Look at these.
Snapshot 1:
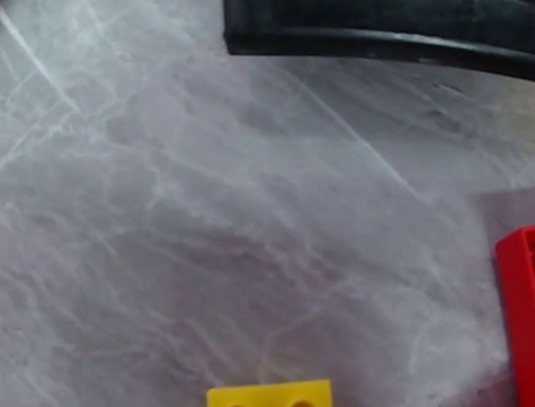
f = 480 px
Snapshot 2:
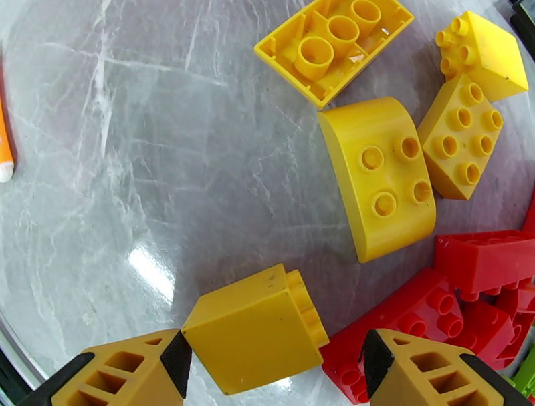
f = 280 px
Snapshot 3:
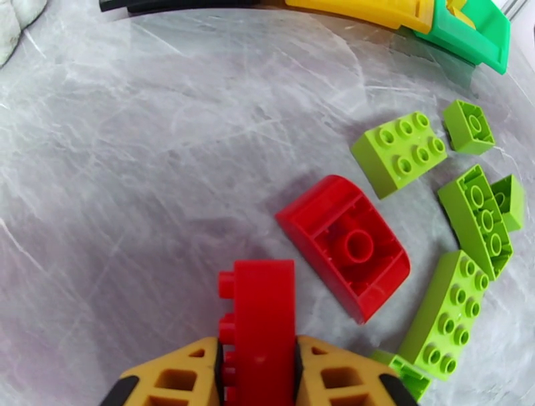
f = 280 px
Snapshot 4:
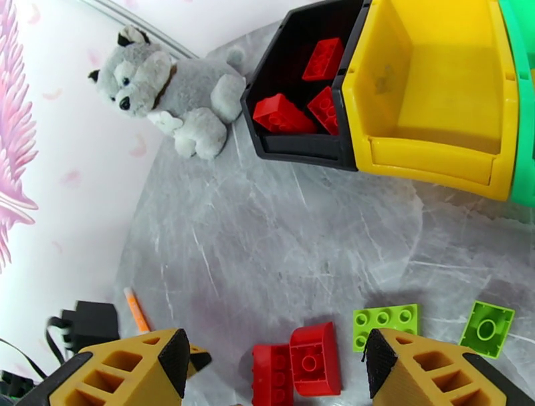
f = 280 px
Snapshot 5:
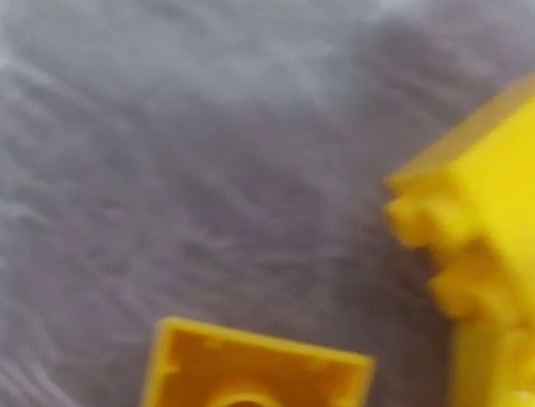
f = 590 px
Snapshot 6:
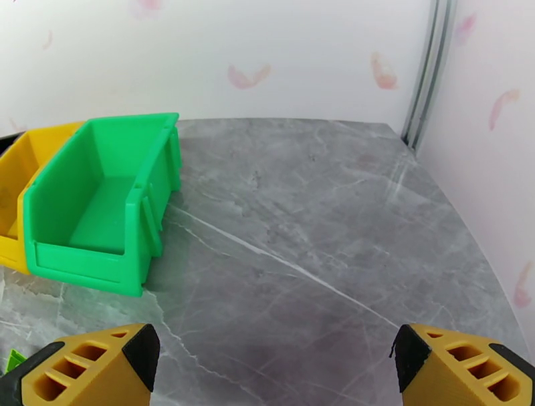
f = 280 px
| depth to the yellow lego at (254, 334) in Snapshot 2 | 80 millimetres |
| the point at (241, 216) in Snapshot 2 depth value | 111 millimetres |
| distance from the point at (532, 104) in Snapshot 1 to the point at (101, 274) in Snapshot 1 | 168 millimetres |
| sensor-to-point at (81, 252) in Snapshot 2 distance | 109 millimetres |
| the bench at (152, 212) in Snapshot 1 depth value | 149 millimetres |
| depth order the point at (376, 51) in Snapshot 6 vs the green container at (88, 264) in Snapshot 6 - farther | The point at (376, 51) in Snapshot 6 |
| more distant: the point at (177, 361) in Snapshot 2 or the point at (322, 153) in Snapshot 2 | The point at (322, 153) in Snapshot 2 |
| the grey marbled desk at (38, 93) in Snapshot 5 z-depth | 103 millimetres |
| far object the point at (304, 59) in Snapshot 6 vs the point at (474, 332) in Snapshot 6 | The point at (304, 59) in Snapshot 6 |
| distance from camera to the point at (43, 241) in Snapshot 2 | 108 millimetres |
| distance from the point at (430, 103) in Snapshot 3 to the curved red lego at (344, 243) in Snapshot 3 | 140 millimetres |
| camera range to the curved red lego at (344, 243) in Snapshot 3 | 105 millimetres |
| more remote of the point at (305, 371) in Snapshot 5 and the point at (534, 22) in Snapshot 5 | The point at (534, 22) in Snapshot 5 |
